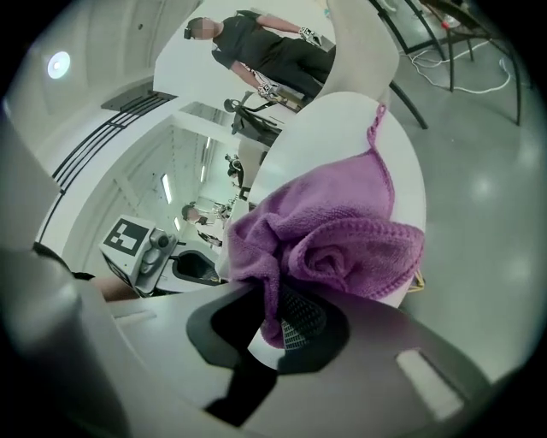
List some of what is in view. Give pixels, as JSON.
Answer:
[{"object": "purple cloth", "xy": [334, 230]}]

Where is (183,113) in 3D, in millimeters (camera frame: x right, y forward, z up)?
(-2007, 2095, 2339)

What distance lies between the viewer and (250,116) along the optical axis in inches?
58.23

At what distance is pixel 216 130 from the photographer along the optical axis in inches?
96.45

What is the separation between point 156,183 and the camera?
280.8 cm

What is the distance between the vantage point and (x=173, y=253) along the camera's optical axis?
0.17m

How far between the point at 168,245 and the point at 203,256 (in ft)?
0.19

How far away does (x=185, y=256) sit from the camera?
0.18 metres

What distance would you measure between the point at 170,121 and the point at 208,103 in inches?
48.78

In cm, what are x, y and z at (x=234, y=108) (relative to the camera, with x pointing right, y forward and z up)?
(-48.4, 133.6, 139.8)

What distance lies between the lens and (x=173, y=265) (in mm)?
155

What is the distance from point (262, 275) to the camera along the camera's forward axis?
9.5cm

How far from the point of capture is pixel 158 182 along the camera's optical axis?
2871 mm
